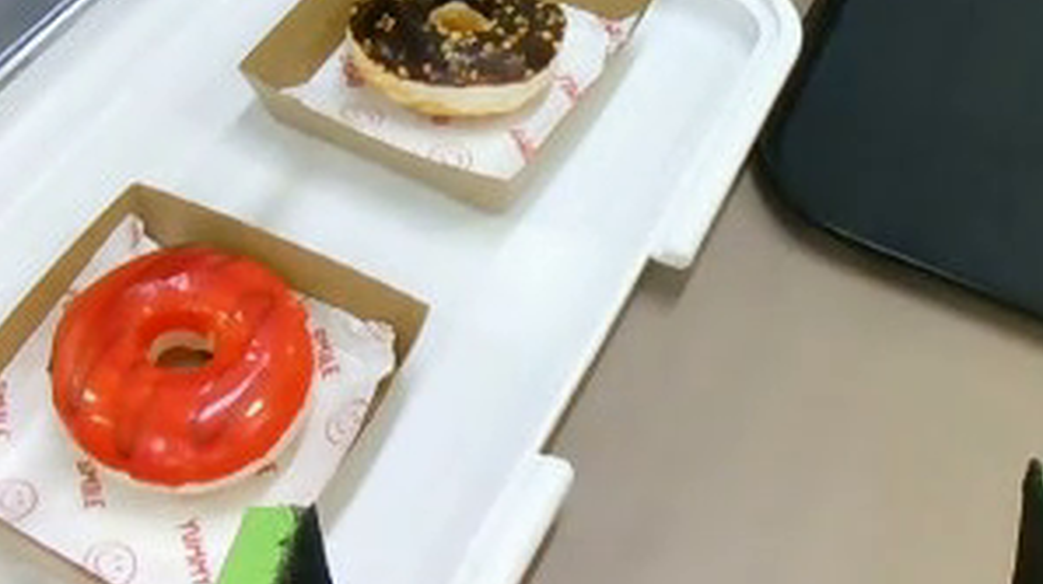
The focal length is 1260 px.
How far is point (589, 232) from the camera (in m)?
0.505
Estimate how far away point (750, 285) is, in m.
0.503
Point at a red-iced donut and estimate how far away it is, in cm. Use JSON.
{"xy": [162, 414], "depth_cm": 39.1}
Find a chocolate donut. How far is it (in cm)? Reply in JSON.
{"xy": [456, 36], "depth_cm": 53.3}
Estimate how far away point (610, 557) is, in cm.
41.7
